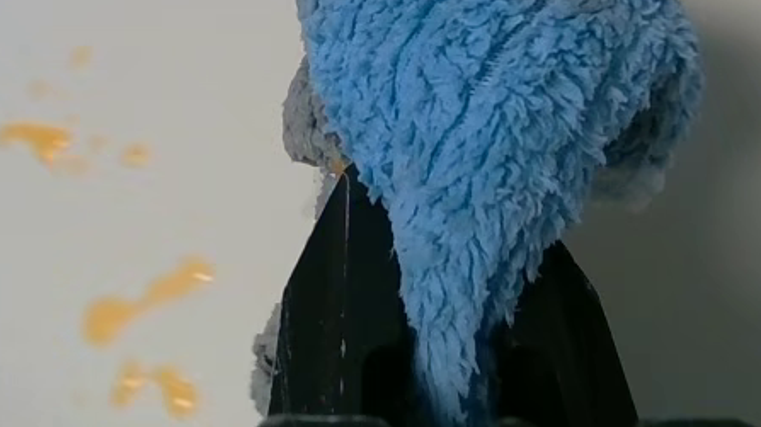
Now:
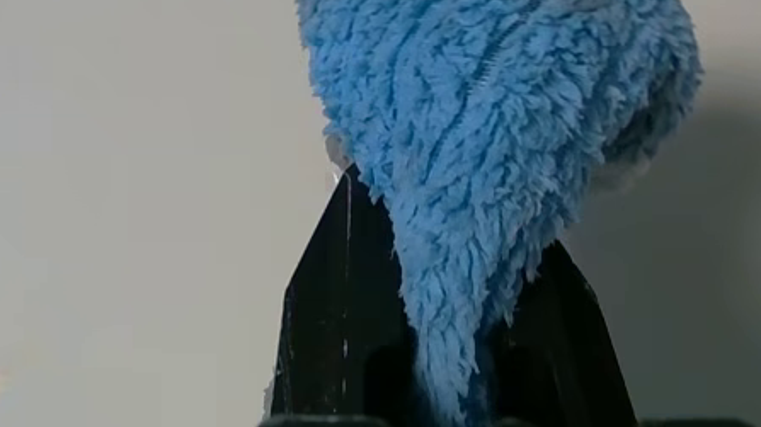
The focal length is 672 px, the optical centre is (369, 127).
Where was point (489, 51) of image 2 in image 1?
moved
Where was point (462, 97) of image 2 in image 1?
moved
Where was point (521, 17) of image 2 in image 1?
moved
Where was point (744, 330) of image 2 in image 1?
hidden
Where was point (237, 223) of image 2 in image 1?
[76, 54]
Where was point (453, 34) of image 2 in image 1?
moved
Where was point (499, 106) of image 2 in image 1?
moved
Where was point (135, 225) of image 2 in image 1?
out of view
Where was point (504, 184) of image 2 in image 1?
moved
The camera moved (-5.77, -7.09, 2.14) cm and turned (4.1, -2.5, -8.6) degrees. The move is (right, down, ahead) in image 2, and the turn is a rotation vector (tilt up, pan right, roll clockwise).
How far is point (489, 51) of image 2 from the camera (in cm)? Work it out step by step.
Match in image 1: it moved, so can't triangulate
Estimated depth ≈ 9.2 cm
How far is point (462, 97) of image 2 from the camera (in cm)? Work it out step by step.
Match in image 1: it moved, so can't triangulate
Estimated depth ≈ 9.0 cm
